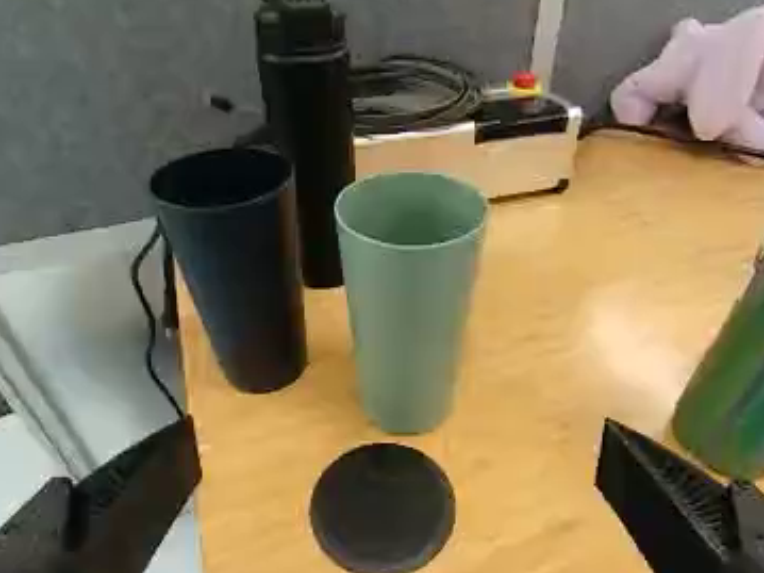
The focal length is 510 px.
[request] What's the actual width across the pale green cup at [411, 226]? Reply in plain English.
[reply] It's about 7.1 cm across.
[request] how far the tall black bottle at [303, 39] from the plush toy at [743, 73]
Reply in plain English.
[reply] It comes to 58.9 cm.
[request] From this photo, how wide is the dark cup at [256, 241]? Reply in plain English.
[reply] Somewhere near 7.2 cm.
